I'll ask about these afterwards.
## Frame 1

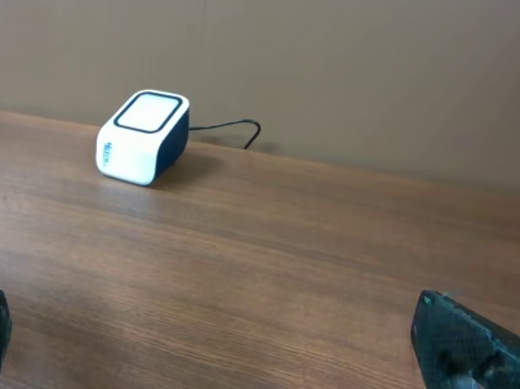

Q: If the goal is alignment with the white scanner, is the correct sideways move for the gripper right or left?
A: left
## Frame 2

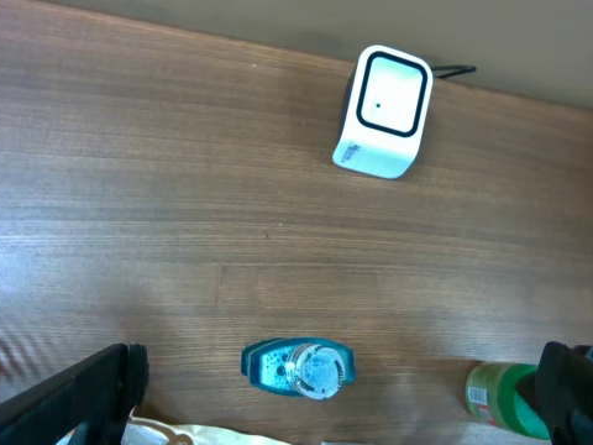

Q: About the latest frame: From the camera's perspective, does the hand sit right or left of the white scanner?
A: left
